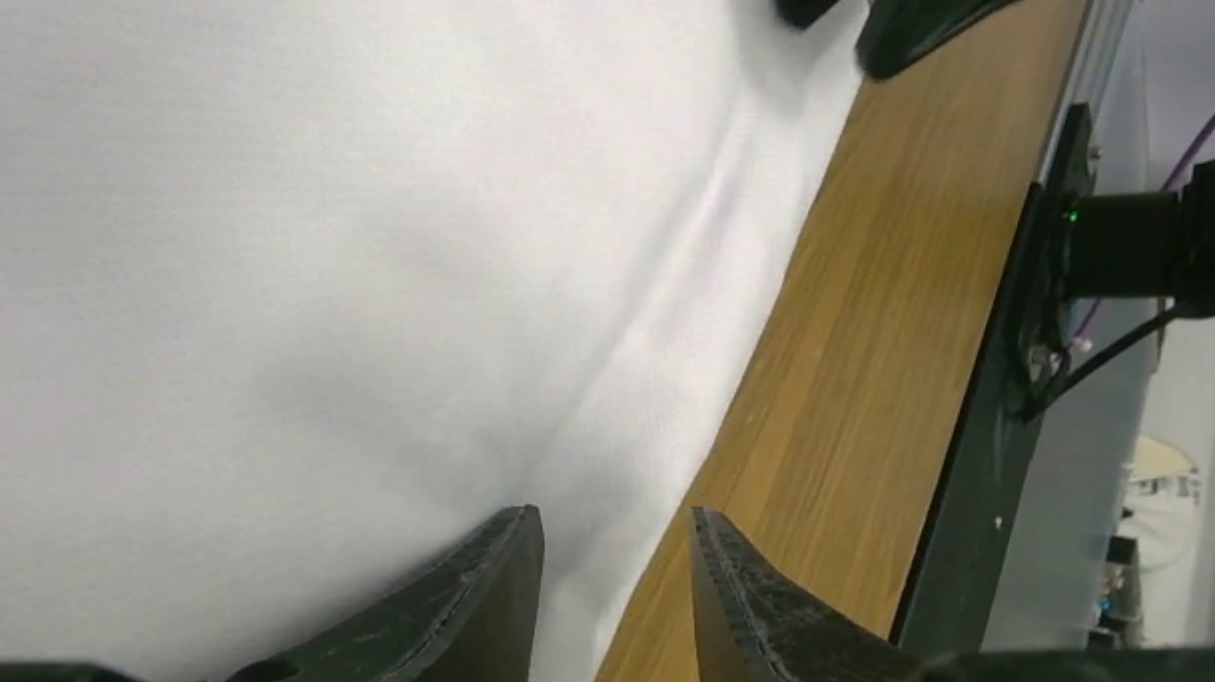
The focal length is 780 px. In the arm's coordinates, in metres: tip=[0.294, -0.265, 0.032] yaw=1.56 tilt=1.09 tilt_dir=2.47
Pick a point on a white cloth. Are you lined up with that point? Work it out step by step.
White cloth: pixel (396, 242)
Where the gripper would land, going straight down: (538, 508)
Offset right in the image ≈ -0.034 m
Offset up in the image ≈ 0.051 m
Image right, in the arm's axes = (cos(yaw), sin(yaw)) = (cos(1.56), sin(1.56)) = (0.011, 1.000)
Image up, in the arm's axes = (-sin(yaw), cos(yaw)) = (-1.000, 0.011)
Move = offset right · image right + offset up · image up = -0.034 · (0.011, 1.000) + 0.051 · (-1.000, 0.011) = (-0.051, -0.033) m
New position = tip + move = (0.294, -0.265) + (-0.051, -0.033) = (0.243, -0.298) m
Distance to move = √((-0.051)² + (-0.033)²) = 0.061 m
Lined up (within 0.02 m)? 0.061 ≥ 0.02, so no
